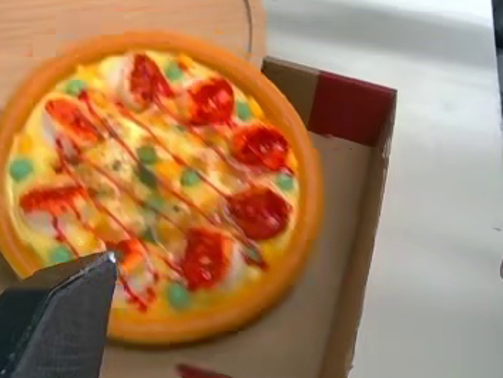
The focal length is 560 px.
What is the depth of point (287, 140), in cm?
30.1
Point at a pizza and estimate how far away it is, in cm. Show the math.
Location: (148, 160)
Edge pixels: (45, 89), (264, 283)
Size in the image = √((264 - 45)² + (283 - 89)²) = 293 px
Real size ≈ 14.7 cm
Distance from the camera = focal length · real size / size in the image = 560 · 14.7 / 293 = 28.1 cm
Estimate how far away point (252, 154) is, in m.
0.296
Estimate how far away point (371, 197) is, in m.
0.316
